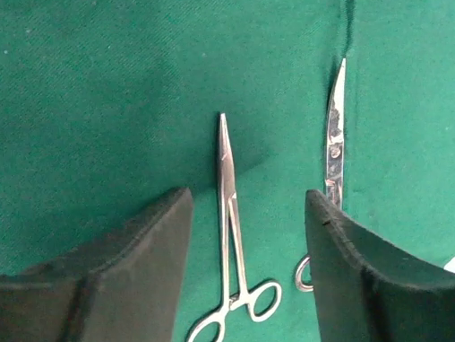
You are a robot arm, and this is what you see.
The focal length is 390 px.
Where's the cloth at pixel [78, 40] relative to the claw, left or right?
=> Left
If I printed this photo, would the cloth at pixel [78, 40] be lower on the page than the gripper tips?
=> No
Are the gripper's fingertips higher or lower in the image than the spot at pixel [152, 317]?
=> Higher
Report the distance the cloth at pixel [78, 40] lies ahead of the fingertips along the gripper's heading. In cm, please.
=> 0.9 cm
